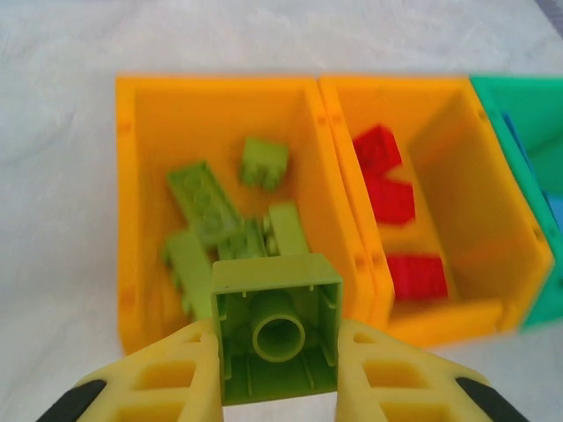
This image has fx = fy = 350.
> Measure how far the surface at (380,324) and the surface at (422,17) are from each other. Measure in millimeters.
The Euclidean distance from the surface at (380,324) to the surface at (422,17) measures 371 millimeters.
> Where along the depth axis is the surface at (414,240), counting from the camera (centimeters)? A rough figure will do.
The distance from the camera to the surface at (414,240) is 28 centimeters.
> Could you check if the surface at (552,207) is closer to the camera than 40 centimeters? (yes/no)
yes
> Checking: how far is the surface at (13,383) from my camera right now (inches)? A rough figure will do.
The range from the camera to the surface at (13,383) is 8 inches.
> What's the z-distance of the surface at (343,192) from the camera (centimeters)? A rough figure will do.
The distance between the lens and the surface at (343,192) is 19 centimeters.
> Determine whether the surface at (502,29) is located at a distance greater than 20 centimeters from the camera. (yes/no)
yes
